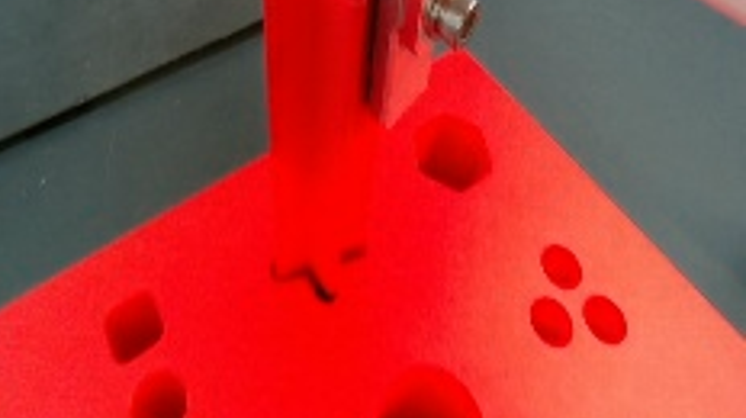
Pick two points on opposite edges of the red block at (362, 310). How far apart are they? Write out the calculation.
Actual size: about 25.7 cm
Opposite edges: (4, 310), (712, 310)
Apparent size = 712 - 4 = 708 px
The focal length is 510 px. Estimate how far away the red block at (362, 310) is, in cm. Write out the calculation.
Distance from the camera = focal length * actual size / apparent size = 510 * 25.7 / 708 = 18.5 cm
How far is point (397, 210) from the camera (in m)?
0.206
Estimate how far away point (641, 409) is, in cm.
16.4
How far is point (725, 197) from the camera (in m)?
0.278
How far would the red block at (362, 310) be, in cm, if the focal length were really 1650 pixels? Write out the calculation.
Distance from the camera = focal length * actual size / apparent size = 1650 * 25.7 / 708 = 59.9 cm
